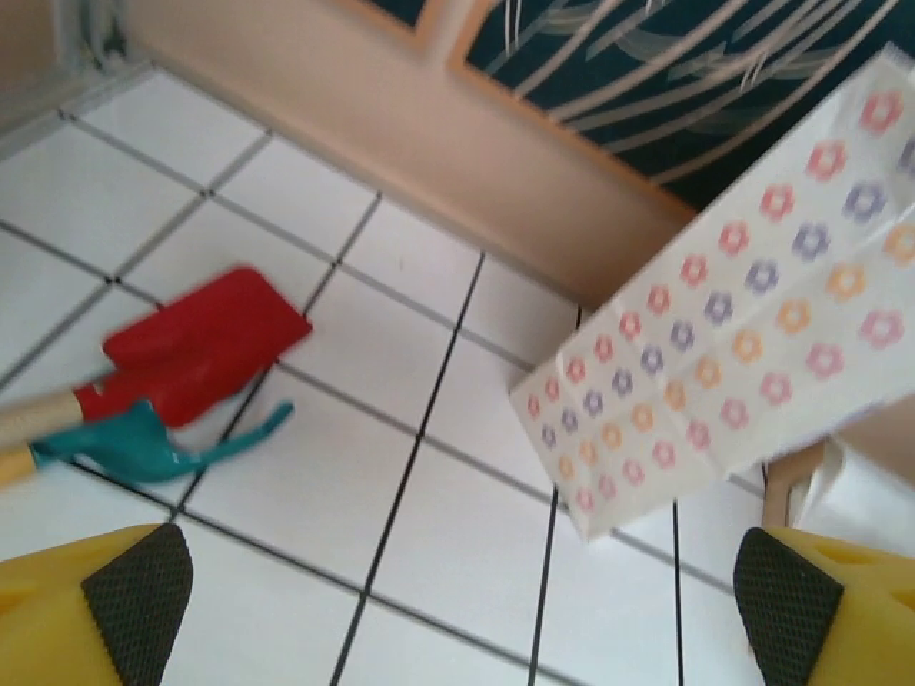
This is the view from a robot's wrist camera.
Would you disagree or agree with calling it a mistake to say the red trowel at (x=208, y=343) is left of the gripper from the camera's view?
disagree

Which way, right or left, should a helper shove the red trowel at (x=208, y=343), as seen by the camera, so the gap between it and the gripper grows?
left

